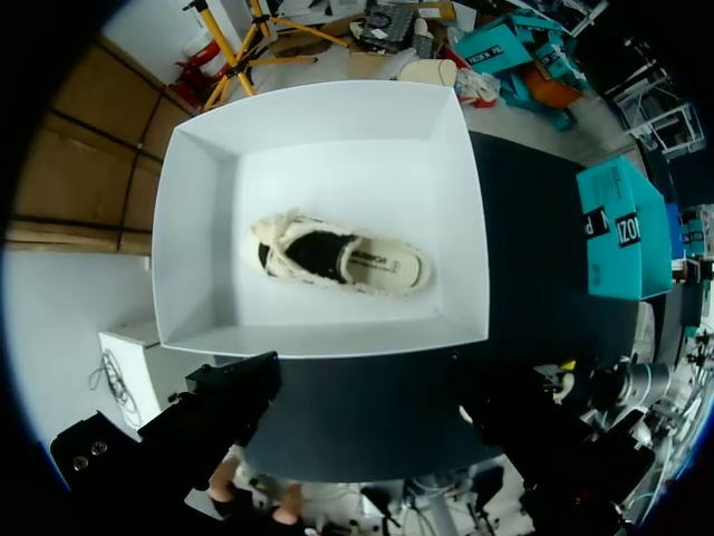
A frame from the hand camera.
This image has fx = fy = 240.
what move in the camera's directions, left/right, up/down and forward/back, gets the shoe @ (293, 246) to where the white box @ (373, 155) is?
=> 101 mm right, then 153 mm up, then 59 mm forward
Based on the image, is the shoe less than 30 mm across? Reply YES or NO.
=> NO
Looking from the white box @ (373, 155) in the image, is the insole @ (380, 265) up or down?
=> down
